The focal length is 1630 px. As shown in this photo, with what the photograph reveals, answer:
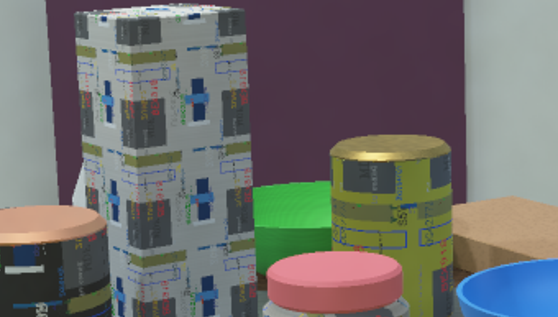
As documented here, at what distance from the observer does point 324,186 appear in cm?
120.3

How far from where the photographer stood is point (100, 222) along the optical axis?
812 millimetres

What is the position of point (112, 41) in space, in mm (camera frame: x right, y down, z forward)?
(-89, -62, 875)

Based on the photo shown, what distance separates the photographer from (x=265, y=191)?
1.194 metres

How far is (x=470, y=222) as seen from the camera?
1.160 metres

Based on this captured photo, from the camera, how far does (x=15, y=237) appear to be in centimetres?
78.3

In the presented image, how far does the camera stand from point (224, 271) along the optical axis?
0.906m

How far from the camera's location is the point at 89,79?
2.973 feet

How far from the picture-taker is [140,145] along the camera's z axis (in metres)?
0.868

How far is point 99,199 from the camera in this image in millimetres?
915
